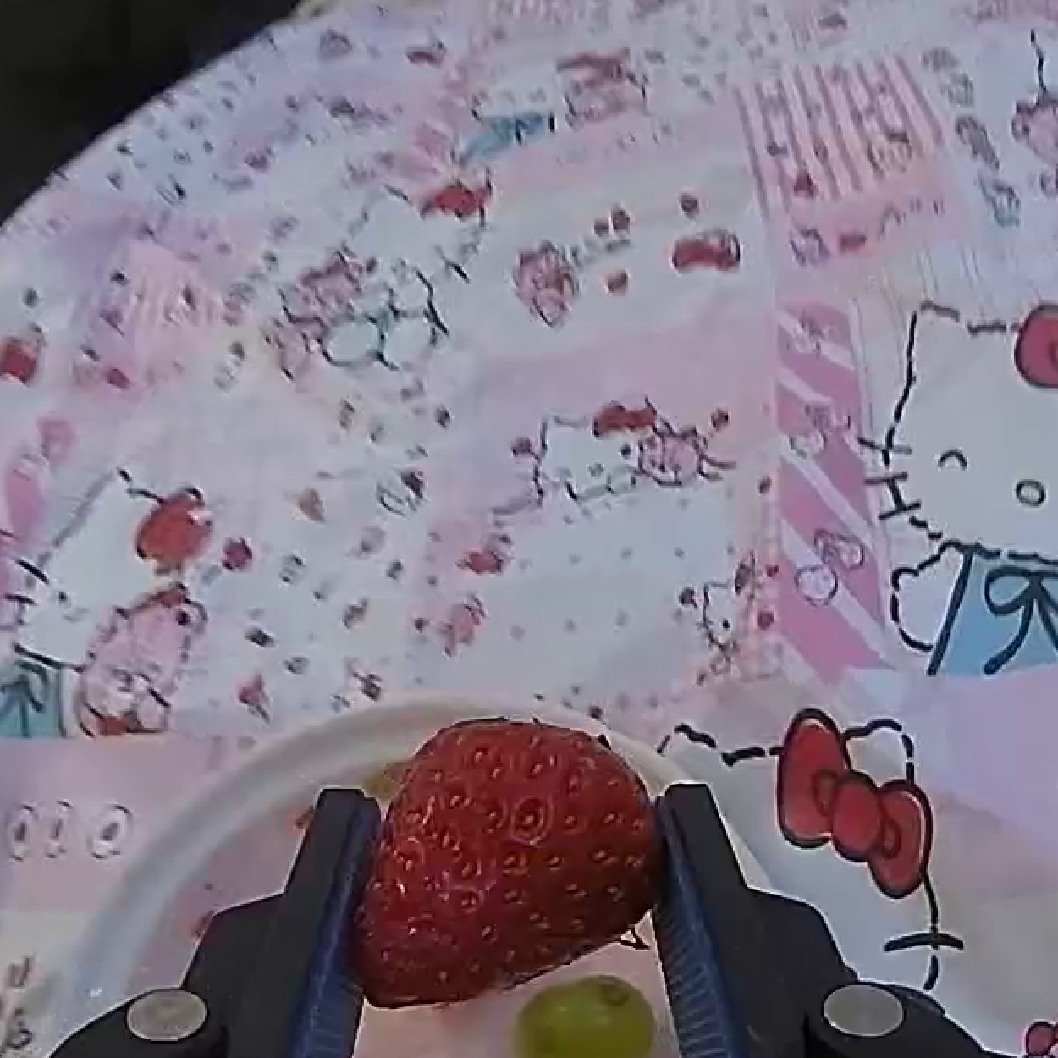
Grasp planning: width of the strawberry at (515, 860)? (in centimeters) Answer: 3.1 centimeters
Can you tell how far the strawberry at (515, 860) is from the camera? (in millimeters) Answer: 104 millimeters
